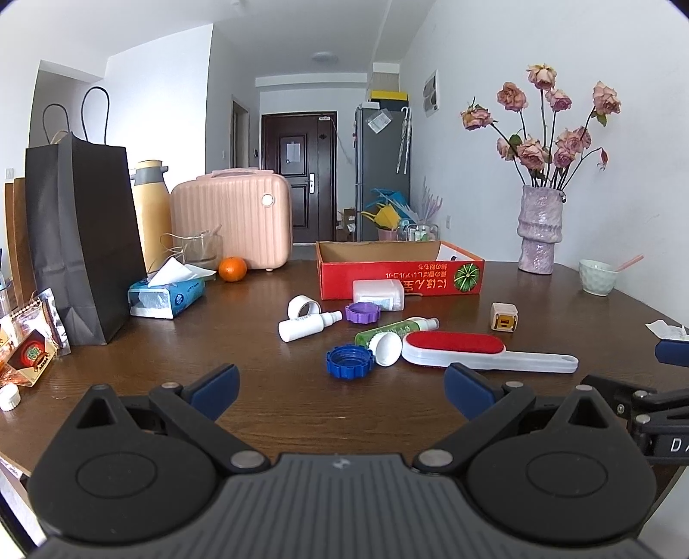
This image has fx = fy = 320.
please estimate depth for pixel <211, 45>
~2.252 m
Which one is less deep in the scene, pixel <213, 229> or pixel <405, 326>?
pixel <405, 326>
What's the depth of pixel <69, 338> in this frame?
~0.372 m
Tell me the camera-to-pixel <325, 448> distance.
~0.247 m
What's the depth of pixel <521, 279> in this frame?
~0.712 m
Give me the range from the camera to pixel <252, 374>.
~0.353 m
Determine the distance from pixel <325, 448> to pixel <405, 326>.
~0.208 m
